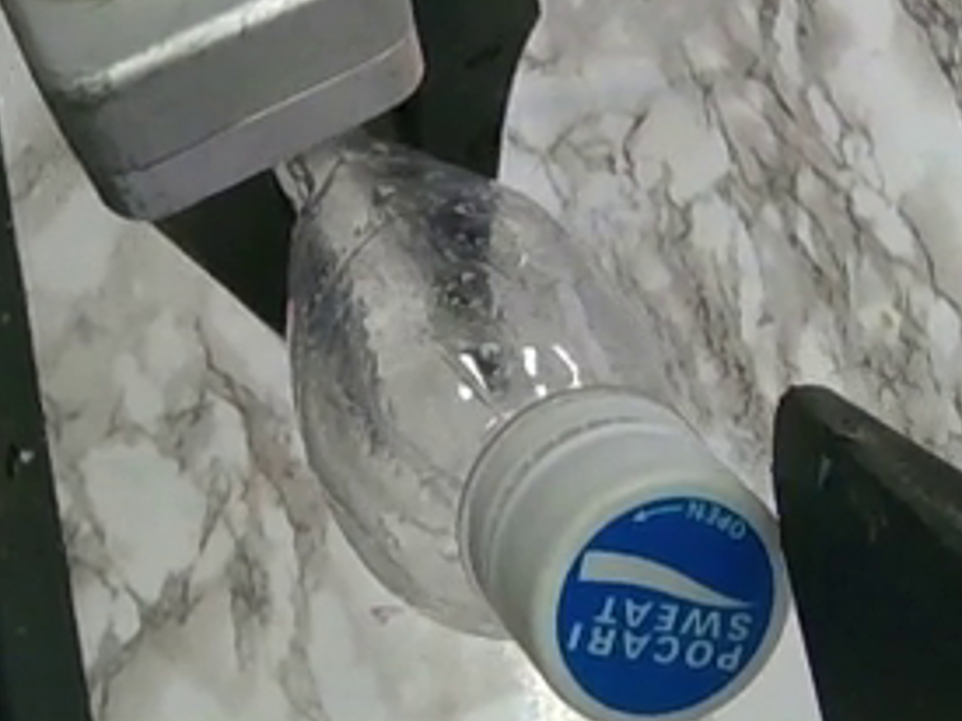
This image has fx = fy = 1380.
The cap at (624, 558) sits 14 cm from the camera.
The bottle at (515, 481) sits 15 cm from the camera.
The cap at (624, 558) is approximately 4 cm in width.
